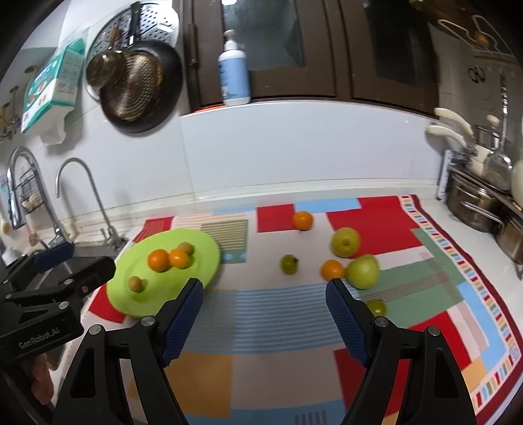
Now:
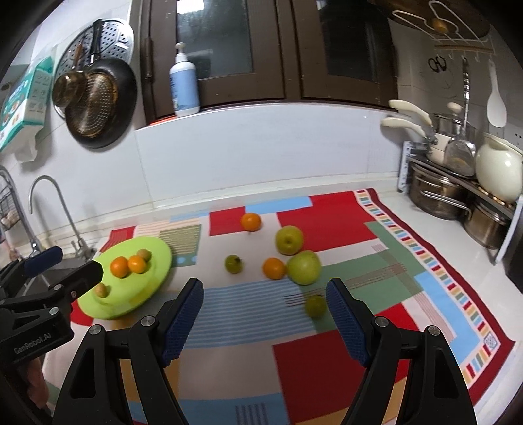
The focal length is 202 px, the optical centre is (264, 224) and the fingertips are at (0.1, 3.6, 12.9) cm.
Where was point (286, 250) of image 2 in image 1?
[343, 253]
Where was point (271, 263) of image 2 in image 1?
[330, 265]
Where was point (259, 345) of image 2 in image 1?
[318, 350]
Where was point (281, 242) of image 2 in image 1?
[338, 244]
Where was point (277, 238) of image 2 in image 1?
[334, 239]
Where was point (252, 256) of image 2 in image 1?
[307, 256]
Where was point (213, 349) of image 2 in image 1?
[269, 355]
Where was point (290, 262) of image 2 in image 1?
[351, 265]
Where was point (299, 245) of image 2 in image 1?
[356, 248]
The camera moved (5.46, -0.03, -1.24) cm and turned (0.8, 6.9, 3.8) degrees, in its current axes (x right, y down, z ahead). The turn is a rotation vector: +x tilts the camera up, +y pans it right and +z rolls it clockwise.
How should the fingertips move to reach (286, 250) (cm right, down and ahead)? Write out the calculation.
Match in image 1: (343, 253)
Lens distortion: too large to triangulate
Depth ~ 33.0 cm
Right of the camera = (x - centre x) * depth / focal length = (286 - 264) * 33.0 / 202 = 3.6 cm
Down from the camera = (y - centre y) * depth / focal length = (250 - 224) * 33.0 / 202 = 4.2 cm
Offset = (right, down, depth) - fingertips = (3.6, 4.2, 33.0) - (0.1, 3.6, 12.9) = (3.5, 0.6, 20.1) cm
If I closed now, would that point be between the fingertips? no
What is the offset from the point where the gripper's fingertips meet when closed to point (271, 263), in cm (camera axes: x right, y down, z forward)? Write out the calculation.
Match in image 1: (330, 265)
Lens distortion: too large to triangulate
Depth ~ 29.5 cm
Right of the camera = (x - centre x) * depth / focal length = (271 - 264) * 29.5 / 202 = 1.0 cm
Down from the camera = (y - centre y) * depth / focal length = (263 - 224) * 29.5 / 202 = 5.7 cm
Offset = (right, down, depth) - fingertips = (1.0, 5.7, 29.5) - (0.1, 3.6, 12.9) = (0.9, 2.1, 16.6) cm
If I closed now, would that point be between the fingertips? no
